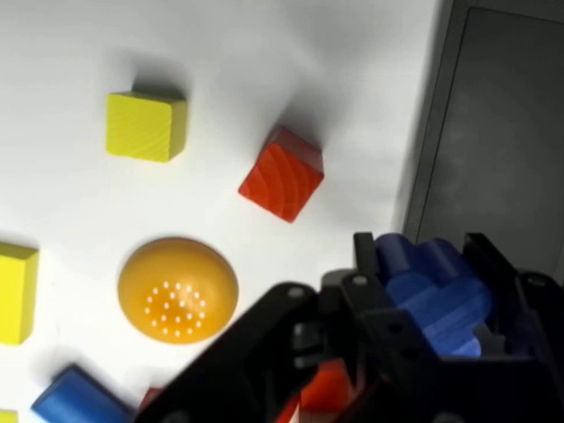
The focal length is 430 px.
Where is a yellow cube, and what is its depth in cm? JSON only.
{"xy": [142, 126], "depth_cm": 20.7}
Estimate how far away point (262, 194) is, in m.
0.191
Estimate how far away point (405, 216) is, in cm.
25.7
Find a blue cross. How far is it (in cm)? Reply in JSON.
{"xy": [439, 293], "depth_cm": 13.9}
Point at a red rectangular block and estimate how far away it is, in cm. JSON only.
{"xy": [282, 178], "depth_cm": 19.0}
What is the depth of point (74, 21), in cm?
21.5
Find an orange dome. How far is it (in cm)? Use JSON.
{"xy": [177, 291], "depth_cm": 24.8}
